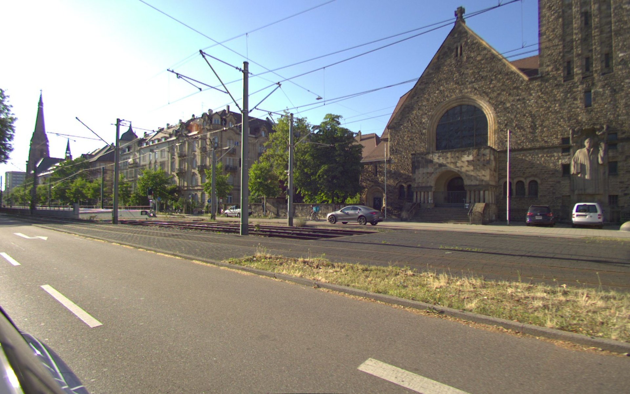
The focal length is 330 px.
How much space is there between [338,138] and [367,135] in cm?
3311

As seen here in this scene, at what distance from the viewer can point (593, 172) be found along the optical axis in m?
27.1

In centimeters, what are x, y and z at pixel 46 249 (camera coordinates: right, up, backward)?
(-845, -166, -1050)

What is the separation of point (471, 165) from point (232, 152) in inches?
1902

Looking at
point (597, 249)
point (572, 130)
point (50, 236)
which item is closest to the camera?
point (597, 249)

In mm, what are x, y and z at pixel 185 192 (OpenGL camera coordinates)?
(-26699, 659, -70178)

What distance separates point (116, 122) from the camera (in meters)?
24.0

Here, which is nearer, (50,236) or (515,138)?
(50,236)

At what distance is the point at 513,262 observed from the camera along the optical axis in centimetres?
757

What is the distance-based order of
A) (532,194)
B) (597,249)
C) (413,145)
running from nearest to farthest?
(597,249), (532,194), (413,145)

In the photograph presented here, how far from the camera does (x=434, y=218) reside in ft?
101

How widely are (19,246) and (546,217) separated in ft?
102

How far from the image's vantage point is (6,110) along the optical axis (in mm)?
53370

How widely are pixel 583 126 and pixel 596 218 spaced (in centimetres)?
937

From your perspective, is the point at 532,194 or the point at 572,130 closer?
the point at 572,130

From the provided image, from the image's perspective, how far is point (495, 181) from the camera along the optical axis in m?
31.5

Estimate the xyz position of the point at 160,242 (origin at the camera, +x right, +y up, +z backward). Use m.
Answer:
(-5.16, -1.56, -11.31)

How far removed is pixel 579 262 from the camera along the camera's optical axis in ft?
24.9

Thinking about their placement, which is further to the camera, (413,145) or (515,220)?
(413,145)

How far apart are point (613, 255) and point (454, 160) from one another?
23.9 metres

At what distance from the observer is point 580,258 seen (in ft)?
27.2

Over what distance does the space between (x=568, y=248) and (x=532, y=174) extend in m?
23.9

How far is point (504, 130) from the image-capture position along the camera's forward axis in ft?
104
